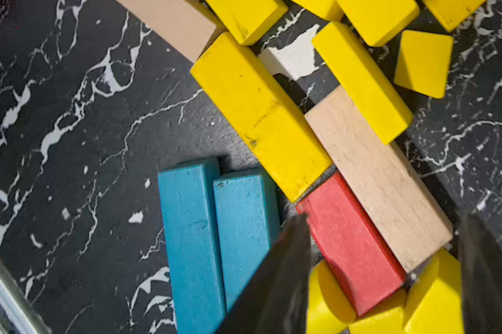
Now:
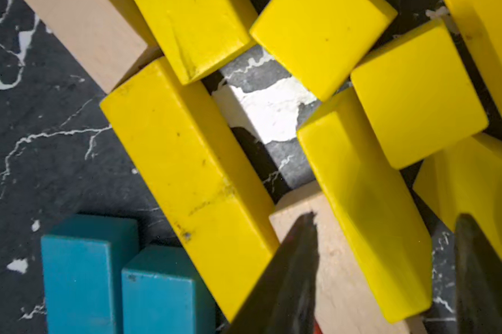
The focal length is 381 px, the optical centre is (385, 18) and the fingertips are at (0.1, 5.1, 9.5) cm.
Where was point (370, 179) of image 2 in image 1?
[357, 56]
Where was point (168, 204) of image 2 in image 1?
[239, 124]
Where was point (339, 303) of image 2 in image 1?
[357, 161]
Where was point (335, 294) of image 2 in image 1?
[354, 156]
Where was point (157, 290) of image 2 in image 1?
[238, 187]
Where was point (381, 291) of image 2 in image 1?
[372, 117]
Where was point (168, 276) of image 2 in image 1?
[245, 177]
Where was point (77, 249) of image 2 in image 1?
[181, 175]
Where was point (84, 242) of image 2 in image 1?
[185, 169]
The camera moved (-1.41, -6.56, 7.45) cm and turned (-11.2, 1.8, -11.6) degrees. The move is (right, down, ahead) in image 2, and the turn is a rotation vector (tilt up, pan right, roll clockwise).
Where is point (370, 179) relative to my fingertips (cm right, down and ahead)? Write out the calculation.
Match in image 1: (357, 56)
Lens distortion: small
With the camera's turn undone = (357, 56) rotated by (11.2, -1.8, 11.6) degrees = (345, -26)
Disparity in y = -26 − 179 = -205 px
Pixels from centre = -26 − 18 = -44 px
Depth = (focal length × move down − pixels from centre × move ahead) ÷ disparity = (381 × (-6.56) − (-44) × 7.45) ÷ (-205) = (-2499.36 − (-327.8)) ÷ (-205) = -2171.56 ÷ (-205) = 10.6 cm
Right of the camera ≈ -0.4 cm
Down from the camera ≈ 4.2 cm
Offset = (right, down, depth) − fingertips = (-0.4, 4.2, 10.6) − (0.1, 5.1, 9.5) = (-0.5, -0.9, 1.1) cm
Between the fingers? maybe
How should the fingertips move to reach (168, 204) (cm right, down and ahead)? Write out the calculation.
Match in image 1: (239, 124)
Lens distortion: small
With the camera's turn undone = (239, 124) rotated by (11.2, -1.8, 11.6) degrees = (219, 16)
Disparity in y = 16 − 204 = -188 px
Pixels from centre = 16 − 18 = -2 px
Depth = (focal length × move down − pixels from centre × move ahead) ÷ disparity = (381 × (-6.56) − (-2) × 7.45) ÷ (-188) = (-2499.36 − (-14.9)) ÷ (-188) = -2484.46 ÷ (-188) = 13.2 cm
Right of the camera ≈ -7.5 cm
Down from the camera ≈ 6.0 cm
Offset = (right, down, depth) − fingertips = (-7.5, 6.0, 13.2) − (0.1, 5.1, 9.5) = (-7.6, 0.9, 3.7) cm
Between the fingers? no
